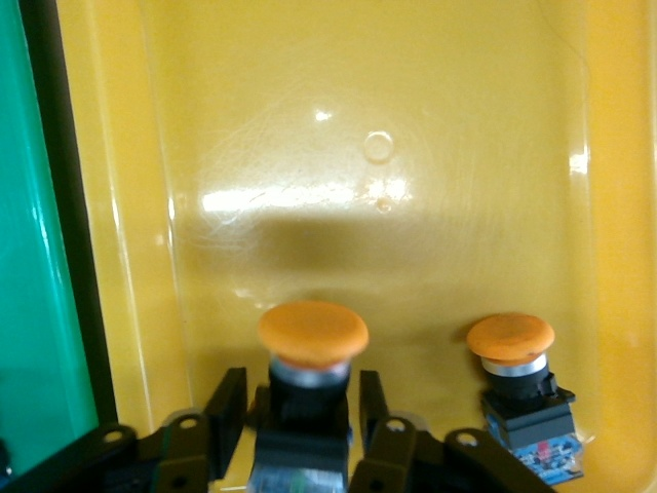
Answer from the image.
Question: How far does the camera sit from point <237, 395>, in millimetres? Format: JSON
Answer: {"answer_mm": 145}

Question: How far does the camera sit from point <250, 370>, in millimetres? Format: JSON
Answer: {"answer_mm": 205}

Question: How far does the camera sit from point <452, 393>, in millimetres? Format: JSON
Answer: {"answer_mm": 211}

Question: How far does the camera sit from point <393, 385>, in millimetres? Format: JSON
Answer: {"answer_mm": 209}

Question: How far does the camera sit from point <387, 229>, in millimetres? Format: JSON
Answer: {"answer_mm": 202}

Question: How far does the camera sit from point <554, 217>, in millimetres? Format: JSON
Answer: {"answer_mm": 205}

